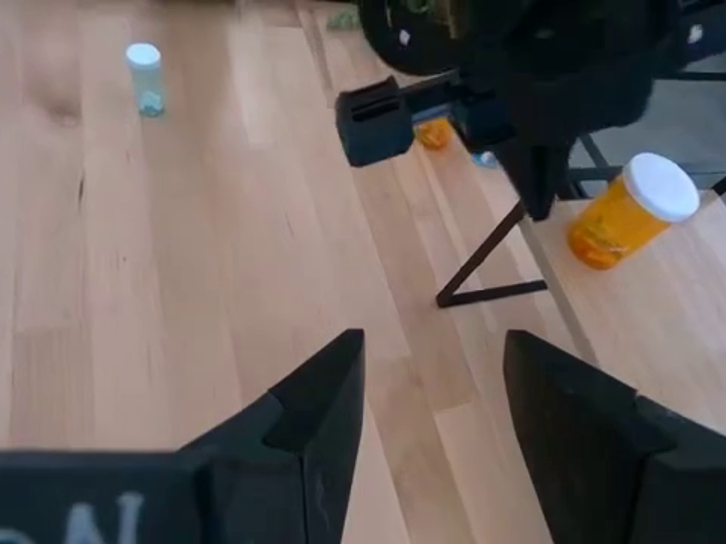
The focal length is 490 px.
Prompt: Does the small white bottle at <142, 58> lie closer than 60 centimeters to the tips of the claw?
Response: Yes.

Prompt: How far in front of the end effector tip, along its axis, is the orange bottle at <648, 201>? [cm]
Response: 16.7 centimeters.

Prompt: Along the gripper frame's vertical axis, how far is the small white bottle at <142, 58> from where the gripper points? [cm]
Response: Up: 7.9 centimeters.

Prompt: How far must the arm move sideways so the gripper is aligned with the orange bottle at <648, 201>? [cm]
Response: Right: 13.1 centimeters.

